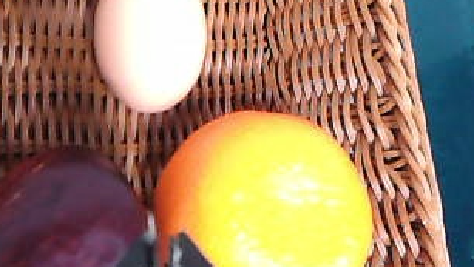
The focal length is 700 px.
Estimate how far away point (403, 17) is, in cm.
28.3
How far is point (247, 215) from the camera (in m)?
0.230
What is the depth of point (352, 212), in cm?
24.2
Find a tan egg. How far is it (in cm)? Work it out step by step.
Pixel: (152, 27)
Edges: (94, 34), (206, 34)
Size in pixels = 206 − 94 = 112 px
Real size ≈ 4.2 cm
Distance from the camera = focal length × real size ÷ size in pixels = 700 × 4.2 ÷ 112 = 26.2 cm
